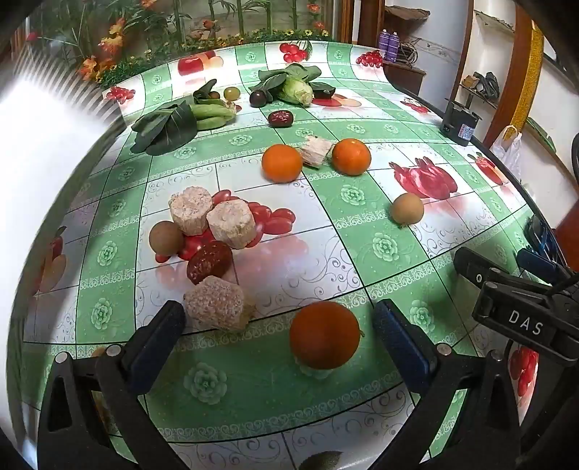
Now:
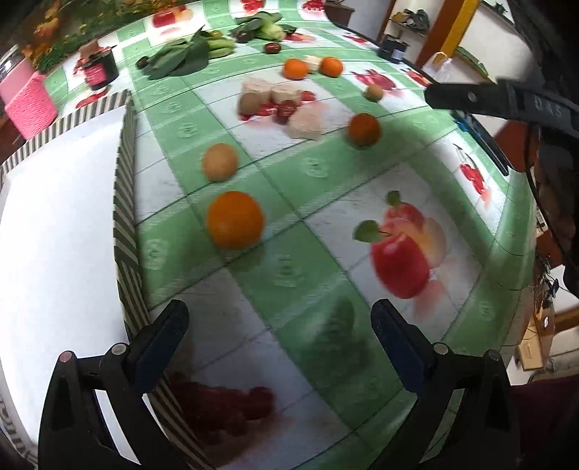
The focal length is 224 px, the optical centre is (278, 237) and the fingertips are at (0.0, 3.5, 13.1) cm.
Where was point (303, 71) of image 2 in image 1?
[294, 168]
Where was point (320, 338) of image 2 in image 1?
out of view
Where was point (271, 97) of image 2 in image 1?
[207, 225]
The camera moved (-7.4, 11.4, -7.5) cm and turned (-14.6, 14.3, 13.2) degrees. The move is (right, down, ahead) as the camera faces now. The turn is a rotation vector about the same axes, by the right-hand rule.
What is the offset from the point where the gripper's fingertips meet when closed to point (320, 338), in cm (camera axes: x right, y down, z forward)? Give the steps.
In image 1: out of view, so can't triangulate
Estimated depth ≈ 12.2 cm
Right of the camera ≈ 2.5 cm
Down from the camera ≈ 6.1 cm
From the fingertips = (right, down, depth) - fingertips = (2.5, 6.1, 12.2) - (0.0, 3.5, 13.1) = (2.5, 2.6, -0.9) cm
Would the fingertips close on that exact spot? no
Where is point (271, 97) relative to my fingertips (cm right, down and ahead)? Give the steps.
In image 1: (207, 225)
Lens distortion: large, but it mostly cancels out here
Without the rotation = (207, 225) rotated by (14.6, -14.3, -13.2) degrees = (126, 188)
Disparity in x = 126 - 271 = -145 px
Pixels from centre = 126 - 278 = -152 px
Depth = (focal length · move right - pixels from centre · move ahead) / disparity = (224 · (-7.4) - (-152) · (-7.5)) / (-145) = (-1657.6 - 1140) / (-145) = -2797.6 / (-145) = 19.3 cm
Right of the camera ≈ -0.7 cm
Down from the camera ≈ -14.1 cm
From the fingertips = (right, down, depth) - fingertips = (-0.7, -14.1, 19.3) - (0.0, 3.5, 13.1) = (-0.7, -17.6, 6.2) cm
Would the fingertips close on that exact spot? no
